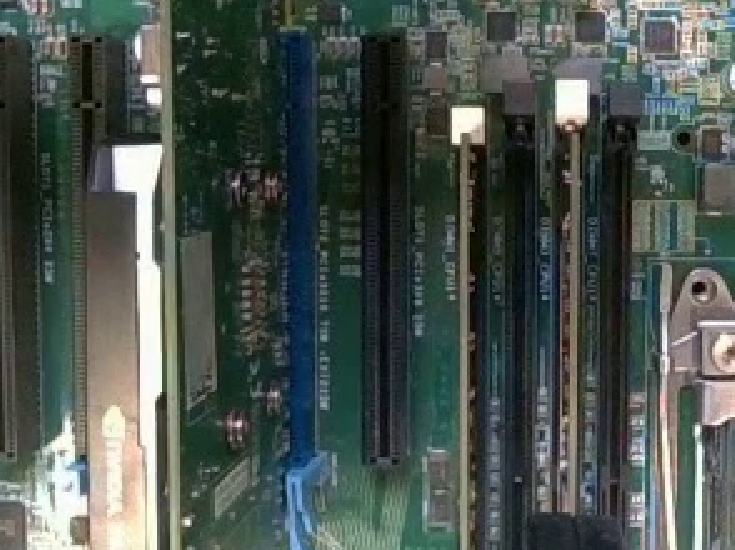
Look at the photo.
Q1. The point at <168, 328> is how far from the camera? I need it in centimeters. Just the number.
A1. 14.7

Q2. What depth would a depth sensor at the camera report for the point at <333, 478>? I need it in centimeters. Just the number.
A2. 22.0

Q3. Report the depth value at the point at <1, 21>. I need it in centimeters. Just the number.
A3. 22.2

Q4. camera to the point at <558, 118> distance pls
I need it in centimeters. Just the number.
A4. 18.8

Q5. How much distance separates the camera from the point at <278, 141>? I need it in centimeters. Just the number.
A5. 19.8

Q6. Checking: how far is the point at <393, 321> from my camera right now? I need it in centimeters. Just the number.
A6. 21.3

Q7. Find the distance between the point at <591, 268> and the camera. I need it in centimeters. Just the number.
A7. 20.4

